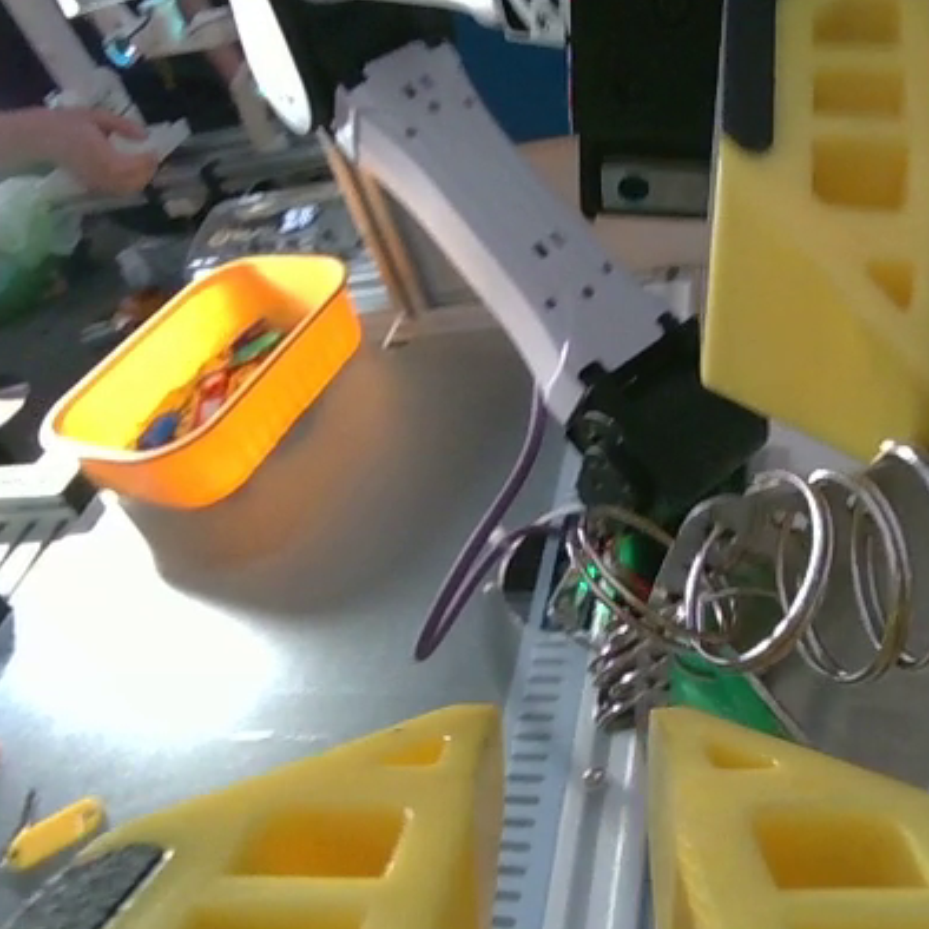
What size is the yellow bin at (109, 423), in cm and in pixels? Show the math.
True size ≈ 24.2 cm
Opposite edges: (102, 485), (343, 270)
Size in pixels = sqrt((343 - 102)^2 + (485 - 270)^2) = 323 px
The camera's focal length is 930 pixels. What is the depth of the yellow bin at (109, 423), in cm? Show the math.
Distance from the camera = focal length * true size / size in pixels = 930 * 24.2 / 323 = 69.7 cm
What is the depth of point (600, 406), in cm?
40.7
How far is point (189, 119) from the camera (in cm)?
123.4
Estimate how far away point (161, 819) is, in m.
0.068
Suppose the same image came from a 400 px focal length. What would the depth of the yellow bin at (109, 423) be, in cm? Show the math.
Distance from the camera = focal length * true size / size in pixels = 400 * 24.2 / 323 = 30.0 cm
